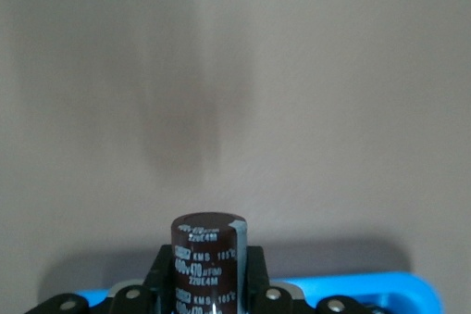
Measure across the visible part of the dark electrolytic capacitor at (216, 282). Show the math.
Physical size ~ 2.6 cm
Endpoints: (175, 282), (243, 282)
Size in the image = 243 - 175 = 68 px
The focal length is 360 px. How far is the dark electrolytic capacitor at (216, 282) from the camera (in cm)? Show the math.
Depth = focal length * physical size / size in the image = 360 * 2.6 / 68 = 13.8 cm
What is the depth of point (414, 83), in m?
0.24
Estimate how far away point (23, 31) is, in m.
0.21
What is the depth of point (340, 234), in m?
0.25
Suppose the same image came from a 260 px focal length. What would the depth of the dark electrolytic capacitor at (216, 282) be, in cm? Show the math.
Depth = focal length * physical size / size in the image = 260 * 2.6 / 68 = 9.9 cm
